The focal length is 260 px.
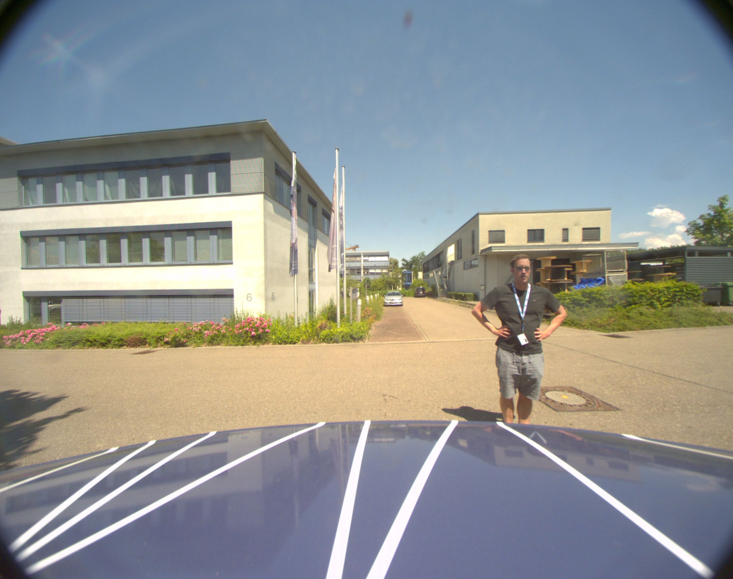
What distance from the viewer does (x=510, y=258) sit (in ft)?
85.8

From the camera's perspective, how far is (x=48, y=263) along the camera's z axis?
13800 mm

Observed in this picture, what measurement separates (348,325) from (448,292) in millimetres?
28106

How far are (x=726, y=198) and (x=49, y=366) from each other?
130 feet

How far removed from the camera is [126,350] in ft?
28.3

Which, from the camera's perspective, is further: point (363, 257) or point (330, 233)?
point (363, 257)

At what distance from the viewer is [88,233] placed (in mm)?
13145

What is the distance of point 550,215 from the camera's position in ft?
84.2

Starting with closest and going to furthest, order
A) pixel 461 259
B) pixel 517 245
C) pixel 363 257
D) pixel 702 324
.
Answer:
pixel 702 324
pixel 517 245
pixel 461 259
pixel 363 257

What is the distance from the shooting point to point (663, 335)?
801cm

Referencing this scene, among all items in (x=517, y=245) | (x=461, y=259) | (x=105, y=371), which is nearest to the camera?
(x=105, y=371)

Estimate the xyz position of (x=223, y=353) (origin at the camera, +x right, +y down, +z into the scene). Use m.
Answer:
(-4.44, 1.89, 7.93)

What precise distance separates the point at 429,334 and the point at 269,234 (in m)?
8.77

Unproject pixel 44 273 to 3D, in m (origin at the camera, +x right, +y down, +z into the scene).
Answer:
(-17.10, -1.00, 13.61)

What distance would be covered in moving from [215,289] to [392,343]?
9198 mm

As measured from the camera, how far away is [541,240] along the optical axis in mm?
25911

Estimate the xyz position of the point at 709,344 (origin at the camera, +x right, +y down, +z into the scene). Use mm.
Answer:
(8824, 1336, 6658)

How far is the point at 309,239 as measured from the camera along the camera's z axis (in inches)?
718

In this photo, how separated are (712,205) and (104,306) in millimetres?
42241

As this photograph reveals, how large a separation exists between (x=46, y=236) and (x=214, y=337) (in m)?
13.7

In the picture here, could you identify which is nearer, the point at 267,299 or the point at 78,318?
the point at 267,299

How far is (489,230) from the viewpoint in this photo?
26202 millimetres

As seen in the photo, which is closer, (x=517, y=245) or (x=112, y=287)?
(x=112, y=287)
